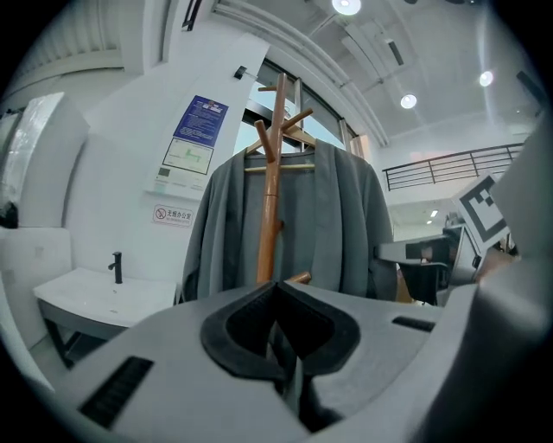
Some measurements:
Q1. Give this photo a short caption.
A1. Grey garment on a wooden coat stand

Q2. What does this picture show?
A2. A wide-angle view from a gripper shows a grey garment hanging on a wooden coat stand in a white room, with a sink to the left and a railing high up on the right.

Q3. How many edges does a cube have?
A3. Twelve edges

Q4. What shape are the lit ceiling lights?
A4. The lit ceiling lights look round.

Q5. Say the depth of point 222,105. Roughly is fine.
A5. 84 centimeters.

